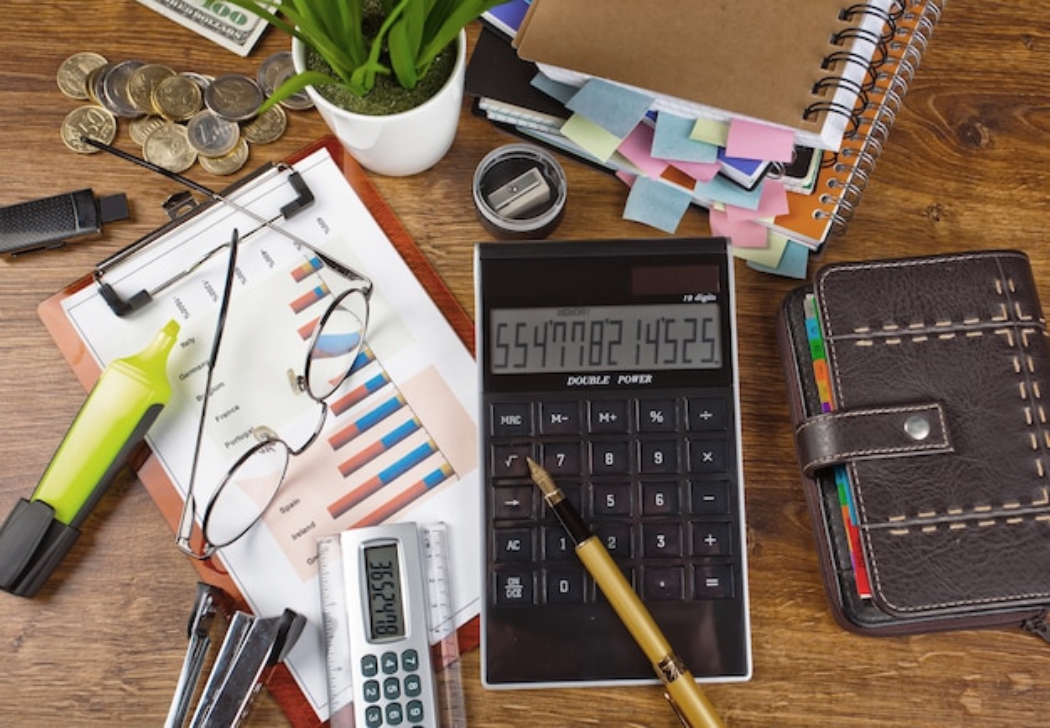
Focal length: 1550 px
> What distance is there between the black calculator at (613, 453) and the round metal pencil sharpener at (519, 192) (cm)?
12.1 cm
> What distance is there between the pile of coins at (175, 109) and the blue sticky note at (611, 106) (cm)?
19.2 cm
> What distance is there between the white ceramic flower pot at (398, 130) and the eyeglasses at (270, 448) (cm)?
14.5 cm
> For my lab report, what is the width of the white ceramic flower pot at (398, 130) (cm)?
6.4 cm
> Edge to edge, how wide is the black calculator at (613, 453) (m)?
0.105 m
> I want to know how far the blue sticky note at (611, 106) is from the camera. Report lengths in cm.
64.3 cm
